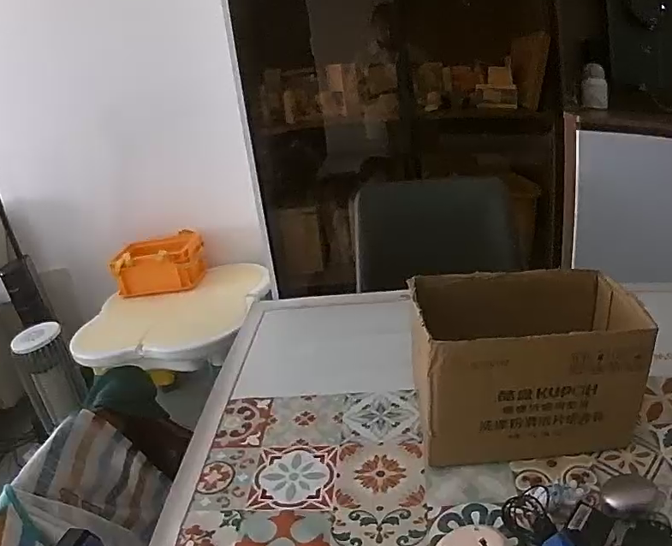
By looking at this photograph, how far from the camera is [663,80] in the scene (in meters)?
1.40

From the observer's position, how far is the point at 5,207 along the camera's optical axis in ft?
6.08

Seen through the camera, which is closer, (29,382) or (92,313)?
(29,382)

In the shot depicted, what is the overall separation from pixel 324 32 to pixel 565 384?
47.07 inches

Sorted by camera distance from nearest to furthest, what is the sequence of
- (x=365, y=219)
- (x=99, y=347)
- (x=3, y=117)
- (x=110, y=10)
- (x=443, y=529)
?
(x=443, y=529)
(x=365, y=219)
(x=99, y=347)
(x=110, y=10)
(x=3, y=117)

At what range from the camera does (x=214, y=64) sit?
5.380 ft

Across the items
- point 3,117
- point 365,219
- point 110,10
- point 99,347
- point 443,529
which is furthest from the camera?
point 3,117

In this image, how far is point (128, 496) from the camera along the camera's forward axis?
56.1 cm

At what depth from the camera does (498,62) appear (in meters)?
1.45

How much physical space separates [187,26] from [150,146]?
446mm

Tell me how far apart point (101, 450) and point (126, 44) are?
1.55m

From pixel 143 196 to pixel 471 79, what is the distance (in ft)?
3.86

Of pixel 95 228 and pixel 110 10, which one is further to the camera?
pixel 95 228

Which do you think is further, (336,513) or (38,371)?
(38,371)

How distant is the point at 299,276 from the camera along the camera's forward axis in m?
1.60

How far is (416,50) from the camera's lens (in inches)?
58.18

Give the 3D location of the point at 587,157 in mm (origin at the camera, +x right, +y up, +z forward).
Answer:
(628, 319, 1209)

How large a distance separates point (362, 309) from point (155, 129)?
123.3 cm

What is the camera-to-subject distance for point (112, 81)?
167.1cm

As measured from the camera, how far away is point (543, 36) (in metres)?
1.23

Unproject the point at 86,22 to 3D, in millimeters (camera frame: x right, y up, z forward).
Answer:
(-860, 946, 1591)

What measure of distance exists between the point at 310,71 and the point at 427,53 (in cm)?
36.4

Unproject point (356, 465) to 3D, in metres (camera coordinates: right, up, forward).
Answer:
(0.022, -0.202, 0.526)
